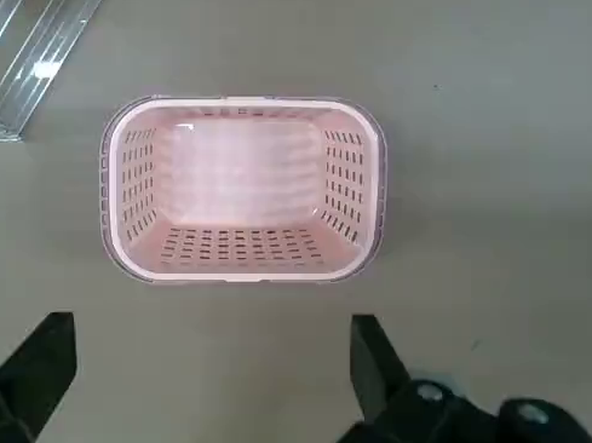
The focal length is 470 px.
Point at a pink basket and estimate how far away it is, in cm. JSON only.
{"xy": [226, 189], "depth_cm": 66.6}
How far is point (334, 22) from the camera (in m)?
0.65
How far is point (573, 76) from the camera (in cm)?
66.9
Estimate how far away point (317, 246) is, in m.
0.59
